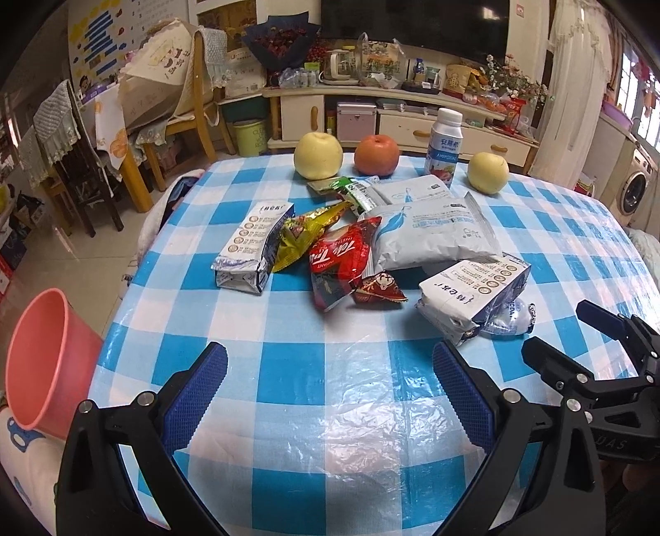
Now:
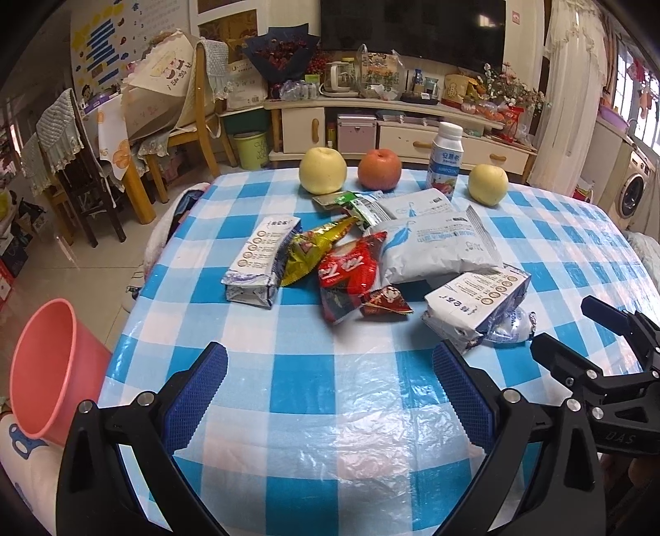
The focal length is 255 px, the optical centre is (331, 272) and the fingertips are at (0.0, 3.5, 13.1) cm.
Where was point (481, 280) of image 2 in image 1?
[478, 269]
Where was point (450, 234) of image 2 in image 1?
[447, 221]
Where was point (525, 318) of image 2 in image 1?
[524, 309]
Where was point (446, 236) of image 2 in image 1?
[443, 223]
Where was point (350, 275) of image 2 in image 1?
[341, 260]
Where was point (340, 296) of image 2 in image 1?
[330, 282]
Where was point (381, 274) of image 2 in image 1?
[374, 260]
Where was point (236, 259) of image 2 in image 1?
[227, 244]
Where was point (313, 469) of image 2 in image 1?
[301, 461]
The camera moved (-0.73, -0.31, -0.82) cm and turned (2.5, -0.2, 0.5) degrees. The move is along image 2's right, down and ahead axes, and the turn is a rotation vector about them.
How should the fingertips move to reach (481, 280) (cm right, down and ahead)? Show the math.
In image 1: (478, 269)
Lens distortion: too large to triangulate
Estimated depth ≈ 21.2 cm
Right of the camera ≈ 14.2 cm
Down from the camera ≈ 0.8 cm
From the fingertips = (right, down, depth) - fingertips = (14.2, 0.8, 21.2) - (0.0, 3.5, 13.1) = (14.2, -2.7, 8.1) cm
Would closing now pinch that exact spot? no
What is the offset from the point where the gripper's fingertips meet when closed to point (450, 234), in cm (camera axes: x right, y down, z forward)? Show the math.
In image 1: (447, 221)
Lens distortion: small
Without the rotation = (447, 221) rotated by (-2.5, 0.2, -0.5) degrees = (447, 231)
Parallax in x = 447 - 450 = -3 px, too small to triangulate
Estimated depth ≈ 24.5 cm
Right of the camera ≈ 12.5 cm
Down from the camera ≈ -4.0 cm
From the fingertips = (right, down, depth) - fingertips = (12.5, -4.0, 24.5) - (0.0, 3.5, 13.1) = (12.5, -7.5, 11.4) cm
Would closing now pinch that exact spot? no
